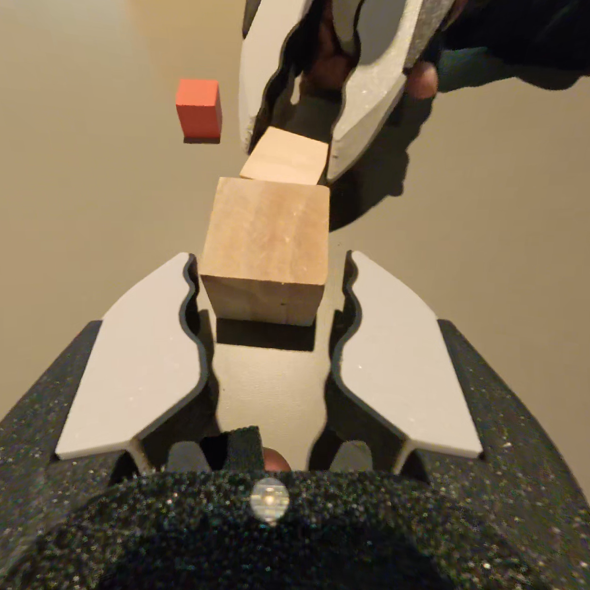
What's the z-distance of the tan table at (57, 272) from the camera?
about 16.9cm
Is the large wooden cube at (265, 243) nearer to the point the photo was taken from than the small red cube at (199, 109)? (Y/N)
Y
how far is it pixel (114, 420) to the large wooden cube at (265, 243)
about 8.4cm
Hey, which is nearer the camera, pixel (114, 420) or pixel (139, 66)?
pixel (114, 420)
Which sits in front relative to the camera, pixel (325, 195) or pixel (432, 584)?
pixel (432, 584)
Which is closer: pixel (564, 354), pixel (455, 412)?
pixel (455, 412)
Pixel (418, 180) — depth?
about 21.9cm
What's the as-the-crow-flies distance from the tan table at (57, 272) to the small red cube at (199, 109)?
about 13.2cm
